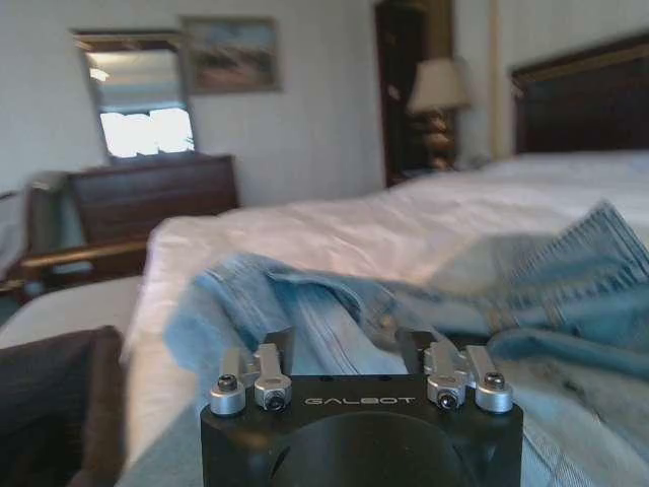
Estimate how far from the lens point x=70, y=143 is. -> about 3.02 m
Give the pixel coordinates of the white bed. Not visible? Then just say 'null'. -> x=335, y=218
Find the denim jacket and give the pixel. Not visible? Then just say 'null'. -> x=426, y=303
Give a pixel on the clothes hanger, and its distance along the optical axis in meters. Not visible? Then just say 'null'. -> null
